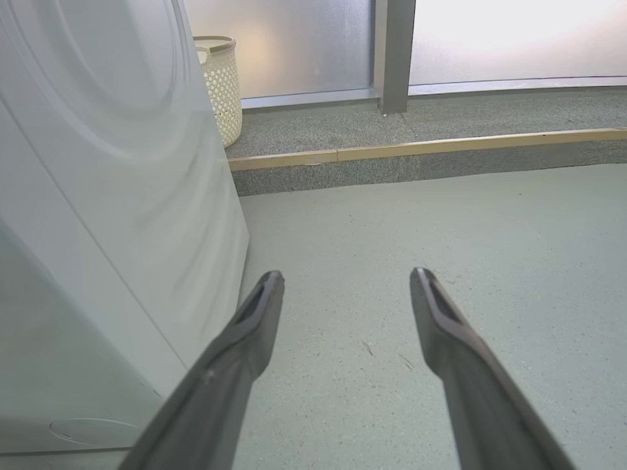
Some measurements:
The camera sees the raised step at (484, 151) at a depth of 95.2 cm.
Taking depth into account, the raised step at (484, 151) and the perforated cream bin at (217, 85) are 79.6 cm apart.
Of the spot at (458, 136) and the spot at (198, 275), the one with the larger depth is the spot at (458, 136).
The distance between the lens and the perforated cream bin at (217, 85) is 83.4 cm.
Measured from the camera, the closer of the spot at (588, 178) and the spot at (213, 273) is the spot at (213, 273).
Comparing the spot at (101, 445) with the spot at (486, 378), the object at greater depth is the spot at (101, 445).
